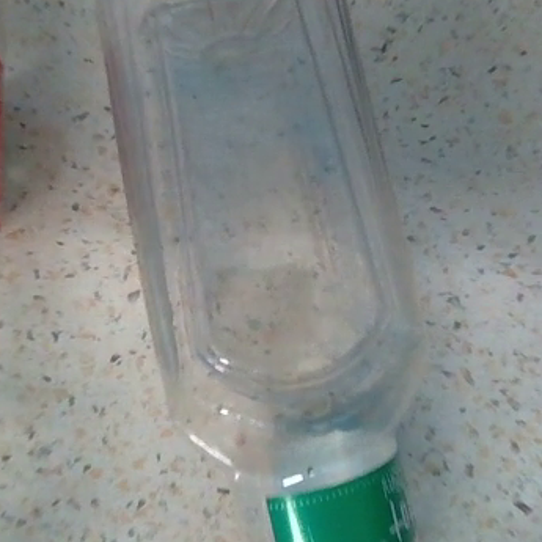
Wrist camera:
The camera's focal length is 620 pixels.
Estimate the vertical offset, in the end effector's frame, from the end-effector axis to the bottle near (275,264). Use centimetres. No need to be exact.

down: 2

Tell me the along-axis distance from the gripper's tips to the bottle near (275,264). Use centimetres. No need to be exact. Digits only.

9

